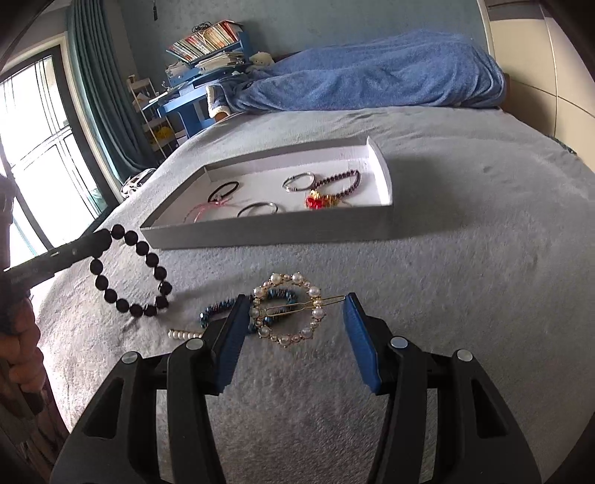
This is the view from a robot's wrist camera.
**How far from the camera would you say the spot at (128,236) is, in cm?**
16.7 centimeters

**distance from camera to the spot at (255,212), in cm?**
27.1 centimeters

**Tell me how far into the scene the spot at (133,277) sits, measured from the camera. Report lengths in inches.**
9.3 inches

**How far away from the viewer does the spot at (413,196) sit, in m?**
0.227 meters

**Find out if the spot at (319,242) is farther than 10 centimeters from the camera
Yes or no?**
yes

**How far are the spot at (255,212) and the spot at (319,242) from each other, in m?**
0.103 meters

